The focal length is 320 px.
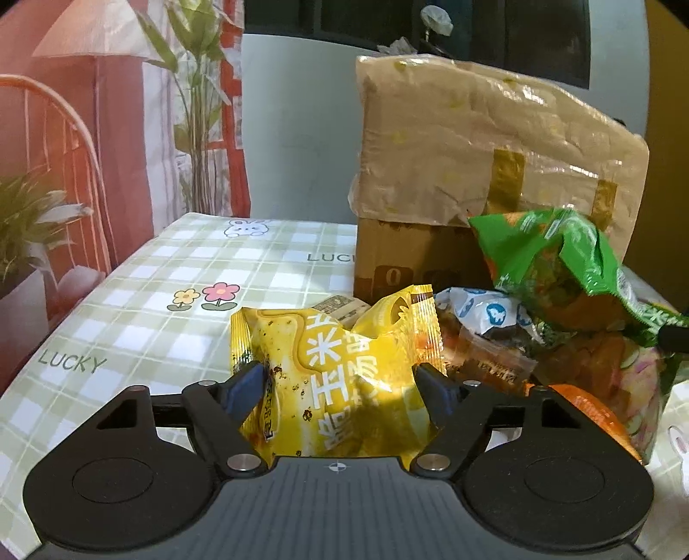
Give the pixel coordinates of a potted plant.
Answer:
(26, 241)

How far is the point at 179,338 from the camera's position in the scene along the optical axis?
0.267 metres

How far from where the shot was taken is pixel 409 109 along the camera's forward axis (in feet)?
0.695

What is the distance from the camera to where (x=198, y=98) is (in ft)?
1.762

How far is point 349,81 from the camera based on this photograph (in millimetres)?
1212

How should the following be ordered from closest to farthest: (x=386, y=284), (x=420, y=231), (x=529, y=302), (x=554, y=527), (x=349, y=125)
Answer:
(x=554, y=527)
(x=529, y=302)
(x=420, y=231)
(x=386, y=284)
(x=349, y=125)

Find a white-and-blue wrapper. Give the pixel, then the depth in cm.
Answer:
[487,315], 18.9 cm

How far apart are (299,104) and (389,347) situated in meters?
1.252

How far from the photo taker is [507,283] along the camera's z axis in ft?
0.616

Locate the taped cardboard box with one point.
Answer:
(487, 168)

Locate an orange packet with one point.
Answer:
(590, 409)

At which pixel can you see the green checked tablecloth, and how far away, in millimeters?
(142, 310), 296 millimeters

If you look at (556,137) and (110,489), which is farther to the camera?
(556,137)

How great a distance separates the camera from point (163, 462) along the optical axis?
5.4 cm

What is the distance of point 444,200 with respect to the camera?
0.248 meters

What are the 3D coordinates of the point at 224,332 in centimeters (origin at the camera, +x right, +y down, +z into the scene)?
(-10.3, 3.7, 27.9)

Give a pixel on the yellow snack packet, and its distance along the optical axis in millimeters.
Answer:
(332, 379), 126 millimeters

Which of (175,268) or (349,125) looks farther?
(349,125)

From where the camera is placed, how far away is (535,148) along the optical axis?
8.38 inches

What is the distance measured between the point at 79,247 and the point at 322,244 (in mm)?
350

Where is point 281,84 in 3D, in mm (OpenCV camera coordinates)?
(-213, -777, 1019)

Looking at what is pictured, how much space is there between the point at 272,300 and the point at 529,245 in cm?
24.3

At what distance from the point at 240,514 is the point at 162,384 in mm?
217
